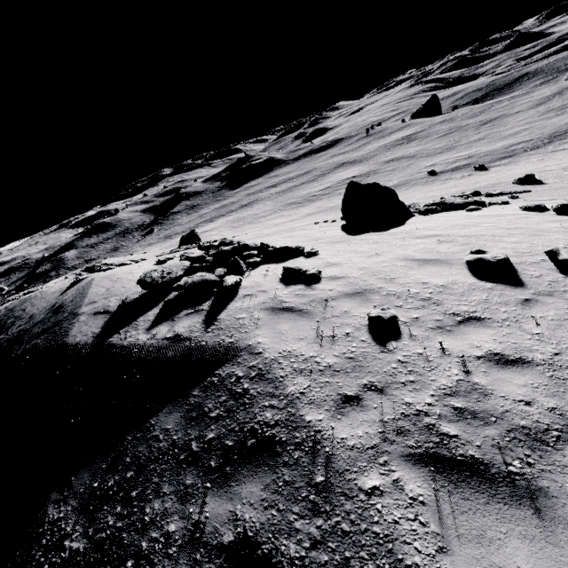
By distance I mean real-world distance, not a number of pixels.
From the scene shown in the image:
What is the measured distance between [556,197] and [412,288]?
47.5 ft

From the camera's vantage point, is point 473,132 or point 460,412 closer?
point 460,412

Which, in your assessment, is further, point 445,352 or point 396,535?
point 445,352

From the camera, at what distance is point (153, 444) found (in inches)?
175

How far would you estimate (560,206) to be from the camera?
10555 millimetres

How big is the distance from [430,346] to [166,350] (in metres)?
5.08

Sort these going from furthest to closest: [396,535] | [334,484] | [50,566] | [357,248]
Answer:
[357,248]
[50,566]
[334,484]
[396,535]

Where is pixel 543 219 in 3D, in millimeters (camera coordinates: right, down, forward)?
(9176, -2274, 10039)

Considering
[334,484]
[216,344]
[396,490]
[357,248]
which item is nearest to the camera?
[396,490]

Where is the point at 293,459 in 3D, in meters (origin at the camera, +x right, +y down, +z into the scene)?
(0.11, 2.13, 3.46)

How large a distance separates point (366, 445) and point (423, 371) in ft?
4.92

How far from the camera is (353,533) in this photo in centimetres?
271

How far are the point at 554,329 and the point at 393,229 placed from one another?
26.4ft

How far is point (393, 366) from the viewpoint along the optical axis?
4355 mm

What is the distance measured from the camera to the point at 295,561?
2.71 m

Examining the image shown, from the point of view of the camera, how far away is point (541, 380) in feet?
12.3

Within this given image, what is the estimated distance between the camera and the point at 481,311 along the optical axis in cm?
530

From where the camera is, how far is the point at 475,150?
42094mm

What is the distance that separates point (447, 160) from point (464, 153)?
2.88m

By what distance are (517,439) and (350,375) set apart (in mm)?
1997

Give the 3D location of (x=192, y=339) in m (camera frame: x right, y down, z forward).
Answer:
(-1.94, 1.17, 6.00)

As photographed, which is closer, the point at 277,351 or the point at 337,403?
the point at 337,403

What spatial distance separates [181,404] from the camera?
4.88m
